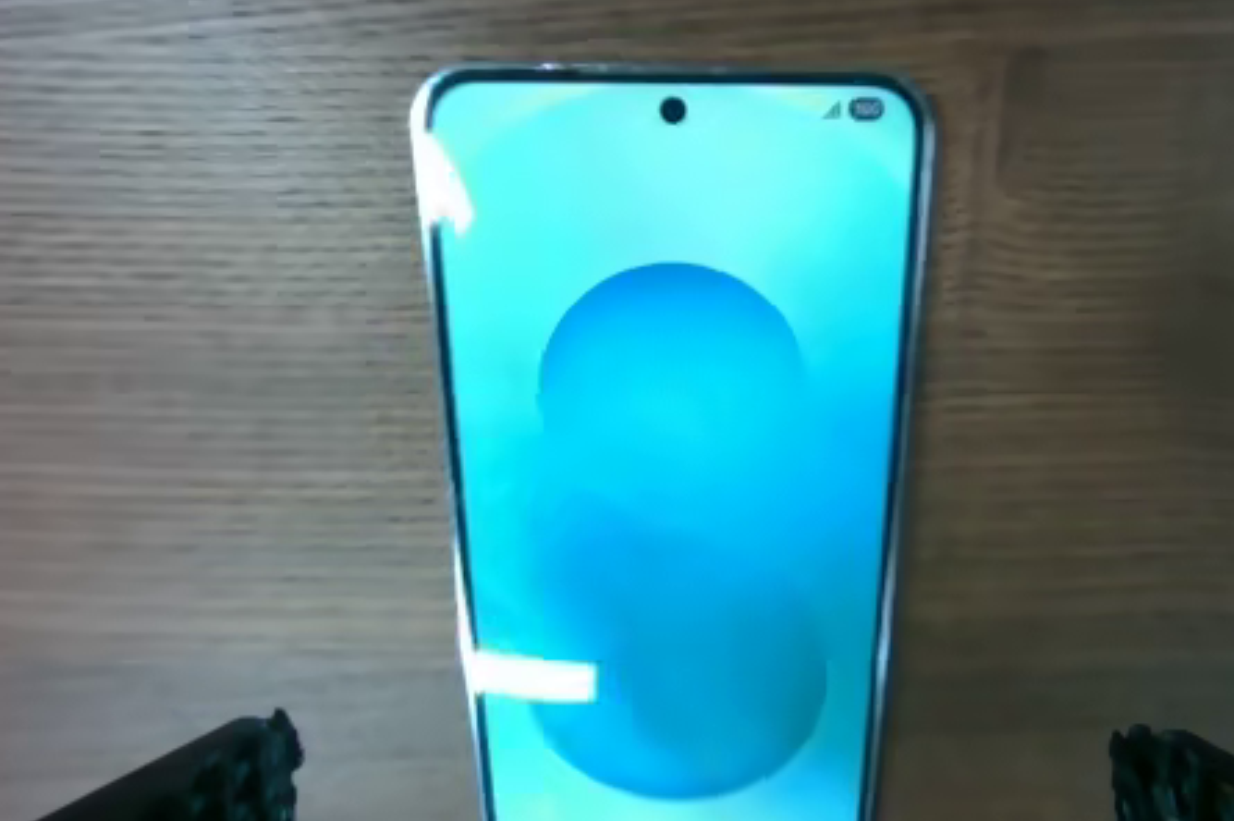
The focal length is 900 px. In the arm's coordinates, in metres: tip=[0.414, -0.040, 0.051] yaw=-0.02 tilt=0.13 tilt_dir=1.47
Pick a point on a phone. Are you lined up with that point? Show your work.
Phone: at (664, 478)
Going straight down, the gripper lands at: (714, 562)
Offset right in the picture ≈ -0.008 m
Offset up in the picture ≈ 0.015 m
Picture right, in the arm's axes = (cos(yaw), sin(yaw)) = (cos(-0.02), sin(-0.02)) = (1.000, -0.020)
Picture up, in the arm's axes = (-sin(yaw), cos(yaw)) = (0.020, 1.000)
Move = offset right * picture right + offset up * picture up = -0.008 * (1.000, -0.020) + 0.015 * (0.020, 1.000) = (-0.008, 0.015) m
New position = tip + move = (0.414, -0.040) + (-0.008, 0.015) = (0.406, -0.025) m
Length of the move = sqrt((-0.008)^2 + 0.015^2) = 0.017 m
Lined up (within 0.02 m)? 0.017 < 0.02, so yes
